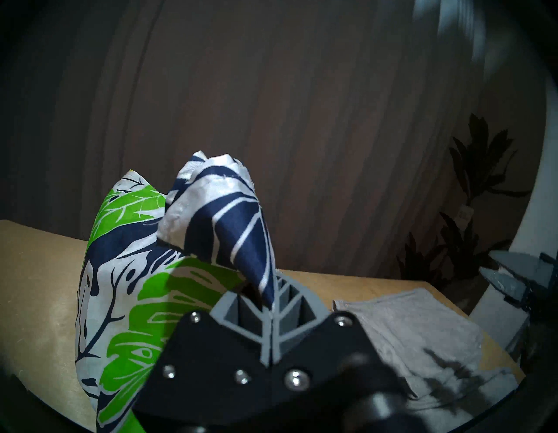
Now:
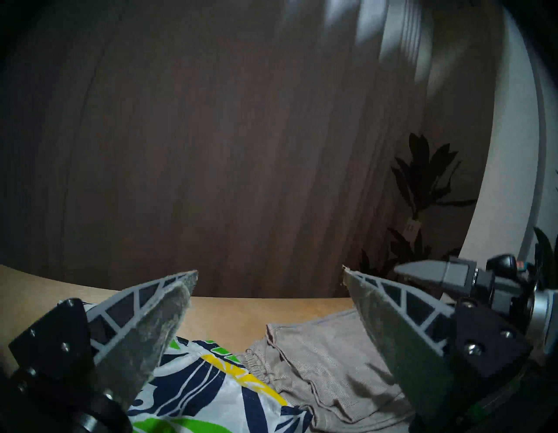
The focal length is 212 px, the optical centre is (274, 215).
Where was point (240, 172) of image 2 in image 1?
[293, 144]
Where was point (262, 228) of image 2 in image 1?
[310, 203]
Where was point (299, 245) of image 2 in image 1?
[346, 222]
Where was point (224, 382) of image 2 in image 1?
hidden
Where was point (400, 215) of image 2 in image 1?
[453, 199]
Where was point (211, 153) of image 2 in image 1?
[266, 124]
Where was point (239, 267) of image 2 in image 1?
[285, 240]
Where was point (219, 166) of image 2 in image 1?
[273, 138]
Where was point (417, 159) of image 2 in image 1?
[475, 142]
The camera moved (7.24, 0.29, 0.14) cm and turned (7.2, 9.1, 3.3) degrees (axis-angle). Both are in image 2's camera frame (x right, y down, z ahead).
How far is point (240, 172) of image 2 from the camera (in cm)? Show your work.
Same point in image 1: (293, 144)
Lens distortion: small
With the camera's turn undone = (293, 144) rotated by (-7.2, -9.1, -3.3) degrees = (256, 173)
Shift in x = 256 - 240 = 16 px
Pixels from centre = 256 - 274 = -18 px
Depth = (focal length * move right - pixels from centre * move ahead) / shift = (212 * 7.24 - (-18) * 0.14) / 16 = (1534.88 - (-2.52)) / 16 = 1537.4 / 16 = 96.1 cm
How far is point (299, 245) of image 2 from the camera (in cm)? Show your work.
Same point in image 1: (346, 222)
Lens distortion: small
With the camera's turn undone = (346, 222) rotated by (-7.2, -9.1, -3.3) degrees = (312, 245)
Shift in x = 312 - 299 = 13 px
Pixels from centre = 312 - 274 = 38 px
Depth = (focal length * move right - pixels from centre * move ahead) / shift = (212 * 7.24 - 38 * 0.14) / 13 = (1534.88 - 5.32) / 13 = 1529.56 / 13 = 117.7 cm
